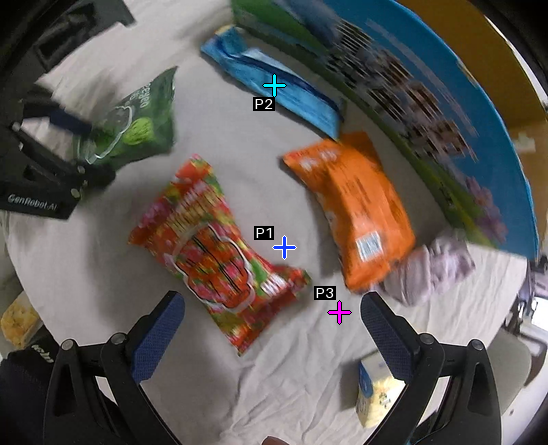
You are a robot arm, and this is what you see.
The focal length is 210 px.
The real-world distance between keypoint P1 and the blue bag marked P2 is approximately 5.3 in.
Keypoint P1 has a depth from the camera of 6.0 in.
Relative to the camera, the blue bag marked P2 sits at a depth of 5.7 in.
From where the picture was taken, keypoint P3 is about 6.2 in away.
